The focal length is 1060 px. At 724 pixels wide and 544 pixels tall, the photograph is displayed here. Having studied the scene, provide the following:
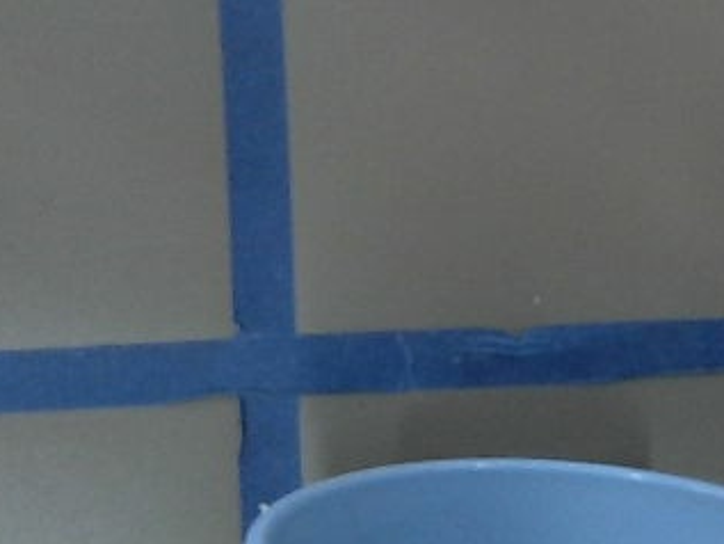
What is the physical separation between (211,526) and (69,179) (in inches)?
2.35

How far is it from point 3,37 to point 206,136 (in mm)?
36

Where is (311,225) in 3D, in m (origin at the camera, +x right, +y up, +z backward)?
(-0.008, 0.007, -0.170)

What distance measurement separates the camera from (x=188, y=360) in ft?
0.56

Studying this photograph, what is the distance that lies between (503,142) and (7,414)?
0.09 metres

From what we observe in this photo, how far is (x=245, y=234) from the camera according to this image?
0.562ft

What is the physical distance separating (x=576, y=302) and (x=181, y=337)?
6.3cm

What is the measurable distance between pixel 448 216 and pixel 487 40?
1.12 inches

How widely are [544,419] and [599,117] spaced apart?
0.159 ft

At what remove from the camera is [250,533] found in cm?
15.6

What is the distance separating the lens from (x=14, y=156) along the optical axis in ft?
0.57

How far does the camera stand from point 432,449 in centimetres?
16.8

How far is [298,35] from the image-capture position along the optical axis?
17.0 cm

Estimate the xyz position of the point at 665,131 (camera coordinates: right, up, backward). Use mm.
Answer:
(48, 22, -165)

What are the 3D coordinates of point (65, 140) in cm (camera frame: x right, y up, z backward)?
(-4.7, 2.1, -17.4)

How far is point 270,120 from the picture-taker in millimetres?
171

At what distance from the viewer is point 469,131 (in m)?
0.17

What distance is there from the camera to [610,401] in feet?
0.54
